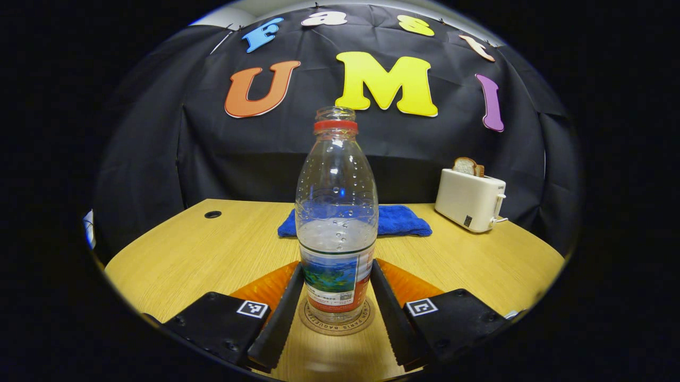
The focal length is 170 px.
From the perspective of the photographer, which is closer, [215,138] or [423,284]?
[423,284]

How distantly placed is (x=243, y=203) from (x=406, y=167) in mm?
479

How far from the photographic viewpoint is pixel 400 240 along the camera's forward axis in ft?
0.939

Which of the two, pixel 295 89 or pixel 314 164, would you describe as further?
pixel 295 89

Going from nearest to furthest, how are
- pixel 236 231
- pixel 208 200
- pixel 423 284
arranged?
1. pixel 423 284
2. pixel 236 231
3. pixel 208 200

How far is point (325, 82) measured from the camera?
389 millimetres

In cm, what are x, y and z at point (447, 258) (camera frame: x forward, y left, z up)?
(21.9, -17.8, -11.9)

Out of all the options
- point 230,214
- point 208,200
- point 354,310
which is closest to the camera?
point 354,310

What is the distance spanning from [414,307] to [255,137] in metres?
0.523

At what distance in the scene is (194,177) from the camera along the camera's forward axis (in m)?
0.461

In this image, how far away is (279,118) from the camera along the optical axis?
0.414m

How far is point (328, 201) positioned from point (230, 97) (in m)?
0.608

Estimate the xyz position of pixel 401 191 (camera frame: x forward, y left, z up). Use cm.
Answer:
(46.3, -17.7, 1.0)

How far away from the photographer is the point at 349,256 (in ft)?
0.311

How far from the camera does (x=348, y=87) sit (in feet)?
1.261

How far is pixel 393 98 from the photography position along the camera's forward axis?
0.384 metres

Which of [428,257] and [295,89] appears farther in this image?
[295,89]

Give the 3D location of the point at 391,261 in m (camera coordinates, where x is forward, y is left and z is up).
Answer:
(0.227, -0.077, -0.114)

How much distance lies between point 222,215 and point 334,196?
0.405 meters

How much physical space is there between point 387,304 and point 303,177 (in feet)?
0.340

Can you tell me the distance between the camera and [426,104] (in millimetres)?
380

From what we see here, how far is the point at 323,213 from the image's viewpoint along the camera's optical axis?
0.092 metres

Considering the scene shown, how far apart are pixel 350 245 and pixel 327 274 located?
1.14 inches
